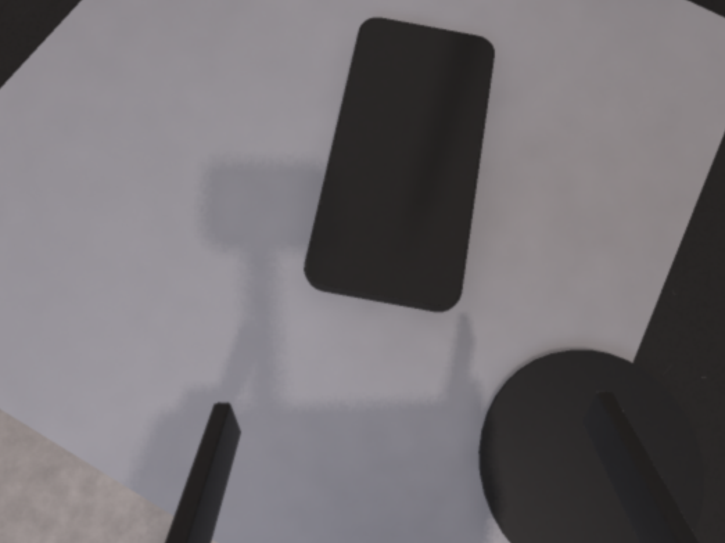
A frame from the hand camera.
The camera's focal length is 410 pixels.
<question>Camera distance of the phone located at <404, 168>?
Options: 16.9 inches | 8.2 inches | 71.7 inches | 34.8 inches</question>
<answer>8.2 inches</answer>
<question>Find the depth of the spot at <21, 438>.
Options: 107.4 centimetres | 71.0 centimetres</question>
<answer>107.4 centimetres</answer>
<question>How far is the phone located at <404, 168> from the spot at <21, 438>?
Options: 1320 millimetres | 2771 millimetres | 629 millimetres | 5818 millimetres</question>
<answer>1320 millimetres</answer>
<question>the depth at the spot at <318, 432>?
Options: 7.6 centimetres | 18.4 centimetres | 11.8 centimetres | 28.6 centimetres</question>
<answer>18.4 centimetres</answer>
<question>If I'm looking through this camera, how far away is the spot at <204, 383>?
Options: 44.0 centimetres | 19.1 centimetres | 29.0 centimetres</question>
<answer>19.1 centimetres</answer>
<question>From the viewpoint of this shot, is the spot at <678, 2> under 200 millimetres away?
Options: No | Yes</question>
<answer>No</answer>
